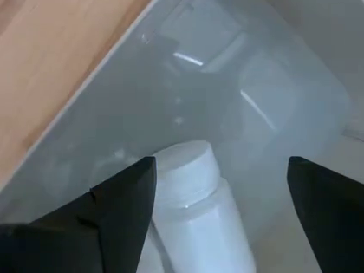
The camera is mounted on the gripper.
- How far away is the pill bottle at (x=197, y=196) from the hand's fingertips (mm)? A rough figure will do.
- The separation between the fingertips and the pill bottle at (x=197, y=196) measures 20 mm.
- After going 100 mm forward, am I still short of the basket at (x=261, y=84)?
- No.
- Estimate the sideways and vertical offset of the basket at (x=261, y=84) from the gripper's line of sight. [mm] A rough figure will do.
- To line the gripper up with the basket at (x=261, y=84), it should move 26 mm right and 20 mm up.
